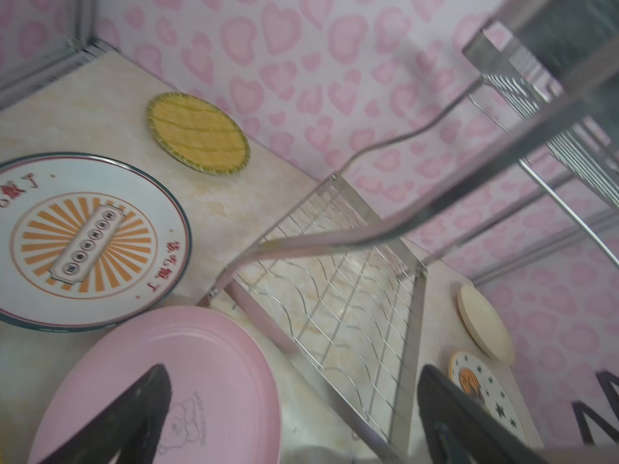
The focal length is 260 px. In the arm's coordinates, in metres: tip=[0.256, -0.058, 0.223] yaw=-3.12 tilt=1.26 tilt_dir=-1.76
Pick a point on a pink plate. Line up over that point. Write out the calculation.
Pink plate: at (224, 422)
Going straight down, the gripper lands at: (152, 441)
Error right in the picture ≈ 0.065 m
Error up in the picture ≈ 0.017 m
Picture right, in the arm's axes = (cos(yaw), sin(yaw)) = (cos(-3.12), sin(-3.12)) = (-1.000, -0.022)
Picture up, in the arm's axes = (-sin(yaw), cos(yaw)) = (0.022, -1.000)
Move = error right · picture right + error up · picture up = 0.065 · (-1.000, -0.022) + 0.017 · (0.022, -1.000) = (-0.065, -0.018) m
New position = tip + move = (0.256, -0.058) + (-0.065, -0.018) = (0.191, -0.076) m
Distance to move = √((-0.065)² + (-0.018)²) = 0.067 m
Lined up already (within 0.02 m)? 0.067 ≥ 0.02, so no
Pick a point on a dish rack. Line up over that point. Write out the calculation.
Dish rack: at (327, 282)
Going straight down, the gripper lands at: (152, 441)
Error right in the picture ≈ 0.221 m
Error up in the picture ≈ 0.218 m
Picture right, in the arm's axes = (cos(yaw), sin(yaw)) = (cos(-3.12), sin(-3.12)) = (-1.000, -0.022)
Picture up, in the arm's axes = (-sin(yaw), cos(yaw)) = (0.022, -1.000)
Move = error right · picture right + error up · picture up = 0.221 · (-1.000, -0.022) + 0.218 · (0.022, -1.000) = (-0.216, -0.223) m
New position = tip + move = (0.256, -0.058) + (-0.216, -0.223) = (0.040, -0.281) m
Distance to move = √((-0.216)² + (-0.223)²) = 0.310 m
Lined up already (within 0.02 m)? 0.310 ≥ 0.02, so no
